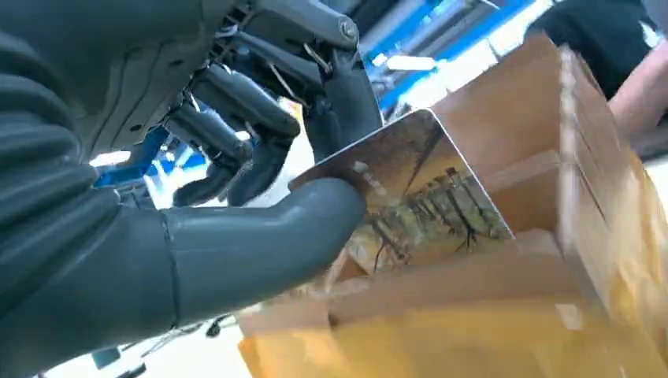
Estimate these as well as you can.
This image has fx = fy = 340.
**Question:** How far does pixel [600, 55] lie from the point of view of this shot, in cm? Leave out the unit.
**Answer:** 57.9

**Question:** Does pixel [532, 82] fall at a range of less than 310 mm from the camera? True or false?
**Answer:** True.

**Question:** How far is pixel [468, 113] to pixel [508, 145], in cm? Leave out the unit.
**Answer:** 3.3

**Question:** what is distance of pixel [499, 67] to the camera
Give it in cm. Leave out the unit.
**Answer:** 20.3

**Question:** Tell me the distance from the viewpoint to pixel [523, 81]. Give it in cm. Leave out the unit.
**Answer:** 19.2

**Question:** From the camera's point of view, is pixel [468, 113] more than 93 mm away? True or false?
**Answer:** True.

